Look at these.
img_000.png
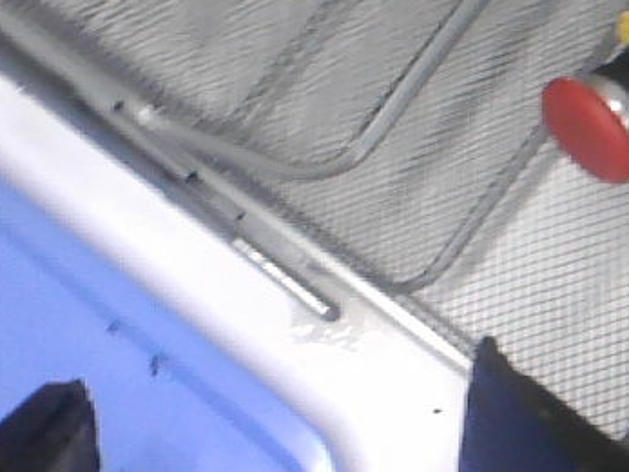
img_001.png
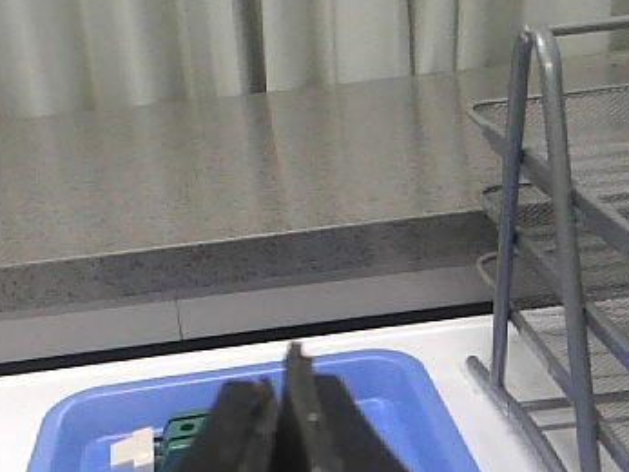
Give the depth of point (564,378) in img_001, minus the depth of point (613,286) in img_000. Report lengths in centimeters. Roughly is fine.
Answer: 12 cm
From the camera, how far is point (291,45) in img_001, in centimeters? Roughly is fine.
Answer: 120 cm
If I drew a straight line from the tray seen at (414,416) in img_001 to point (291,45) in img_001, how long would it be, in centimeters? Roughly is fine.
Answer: 72 cm
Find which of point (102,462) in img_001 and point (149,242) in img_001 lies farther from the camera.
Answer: point (149,242) in img_001
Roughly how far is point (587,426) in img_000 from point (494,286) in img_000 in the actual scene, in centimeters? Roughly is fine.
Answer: 30 cm
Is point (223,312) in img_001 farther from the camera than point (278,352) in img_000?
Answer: yes
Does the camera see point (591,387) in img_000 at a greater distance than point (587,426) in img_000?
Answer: yes
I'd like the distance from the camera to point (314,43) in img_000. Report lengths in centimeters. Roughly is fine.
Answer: 43 cm
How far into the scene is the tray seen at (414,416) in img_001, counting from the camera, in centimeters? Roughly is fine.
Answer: 58 cm
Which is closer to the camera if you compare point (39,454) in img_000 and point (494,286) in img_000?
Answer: point (39,454) in img_000
